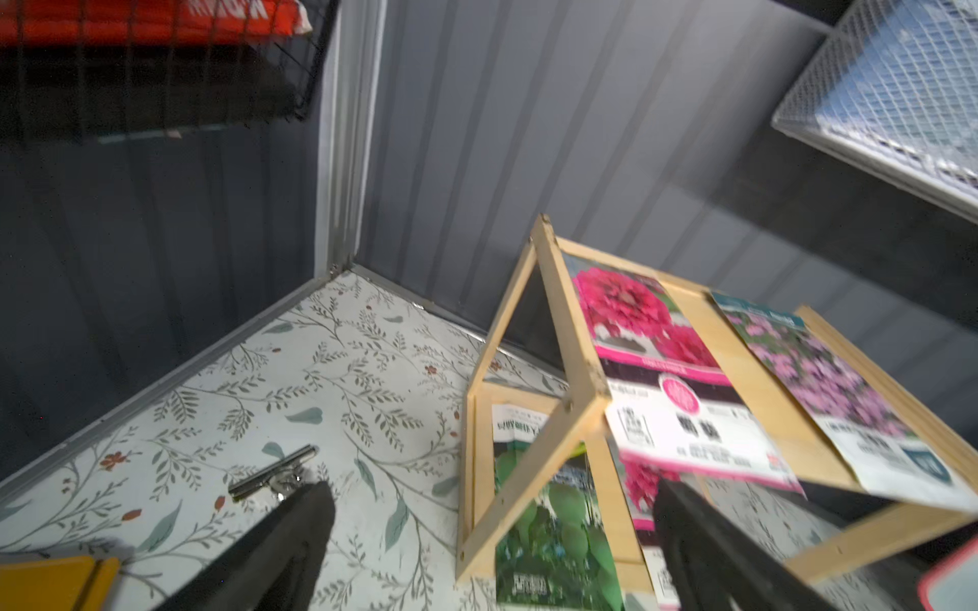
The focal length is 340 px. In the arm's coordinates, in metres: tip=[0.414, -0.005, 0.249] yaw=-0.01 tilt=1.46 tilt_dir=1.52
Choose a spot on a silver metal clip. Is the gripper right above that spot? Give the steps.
Silver metal clip: pixel (272, 473)
Spot straight below the gripper: below the picture
Gap right in the picture: about -0.113 m
Gap up in the picture: about 0.114 m
Picture right, in the arm's axes = (cos(yaw), sin(yaw)) = (cos(-0.01), sin(-0.01)) = (1.000, -0.010)
Picture up, in the arm's axes = (-sin(yaw), cos(yaw)) = (0.010, 1.000)
Move = gap right * picture right + gap up * picture up = -0.113 * (1.000, -0.010) + 0.114 * (0.010, 1.000) = (-0.112, 0.115) m
New position = tip + move = (0.414, -0.005) + (-0.112, 0.115) = (0.302, 0.110) m
Length of the move = sqrt((-0.112)^2 + 0.115^2) = 0.161 m
Lined up (within 0.02 m)? 0.161 >= 0.02, so no
